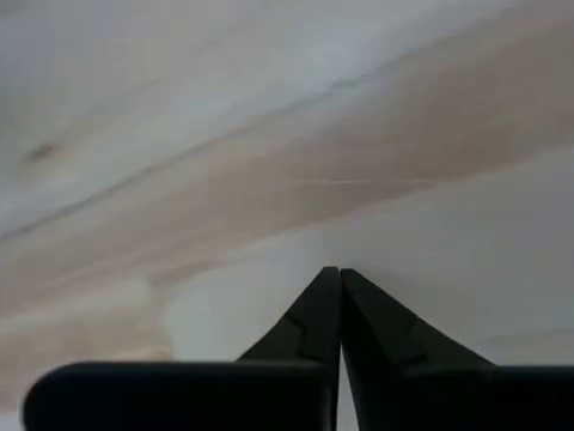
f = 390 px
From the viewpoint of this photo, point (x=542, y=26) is 9.1 cm away.
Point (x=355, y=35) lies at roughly 10.7 cm from the camera.
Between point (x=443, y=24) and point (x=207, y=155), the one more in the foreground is point (x=443, y=24).
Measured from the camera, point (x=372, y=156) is 11.1 cm away.
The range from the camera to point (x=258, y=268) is 13.2 cm.
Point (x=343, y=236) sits 11.9 cm from the camera.
